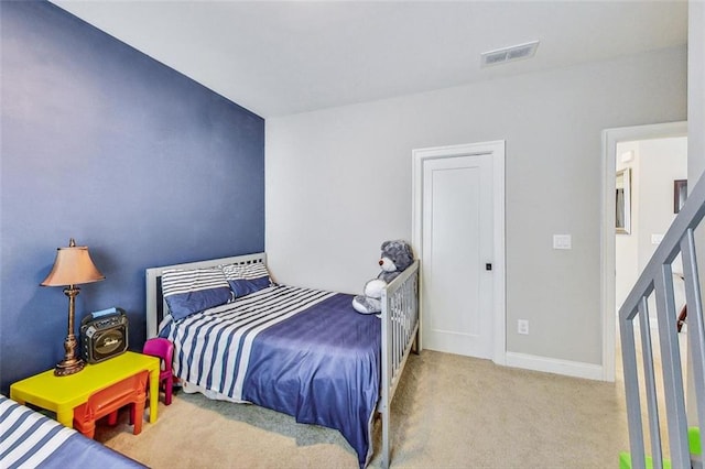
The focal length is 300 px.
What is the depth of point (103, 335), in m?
1.870
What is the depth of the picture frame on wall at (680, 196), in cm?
322.8
